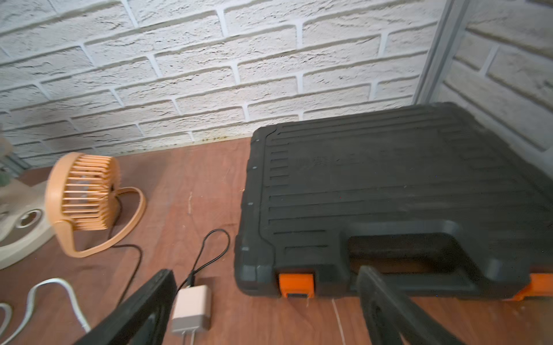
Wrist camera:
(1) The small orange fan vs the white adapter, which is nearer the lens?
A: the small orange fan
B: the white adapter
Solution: B
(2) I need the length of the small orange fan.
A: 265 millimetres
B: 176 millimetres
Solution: B
